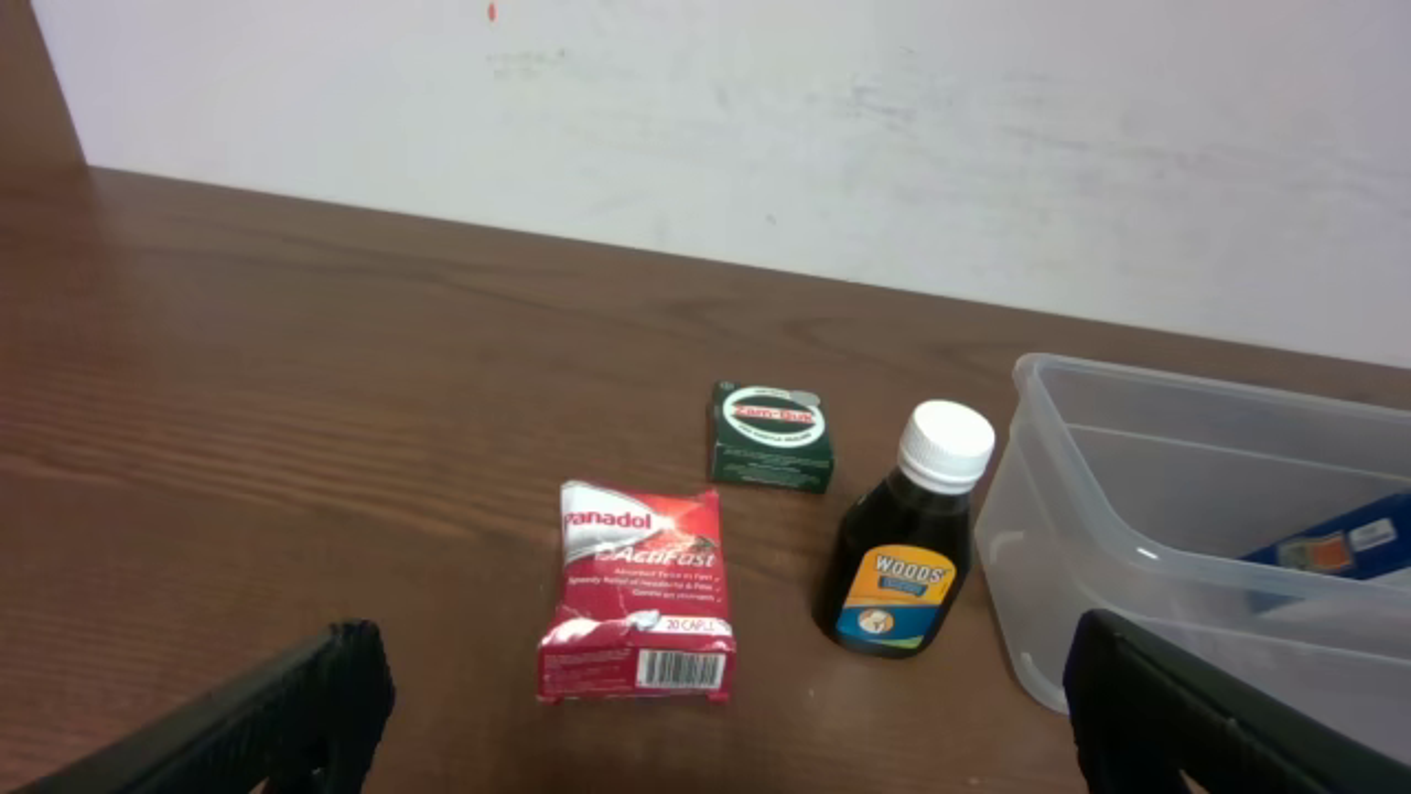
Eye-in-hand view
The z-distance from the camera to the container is 35.1 centimeters.
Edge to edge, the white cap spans 2.9 centimeters.
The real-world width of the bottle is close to 4.6 centimeters.
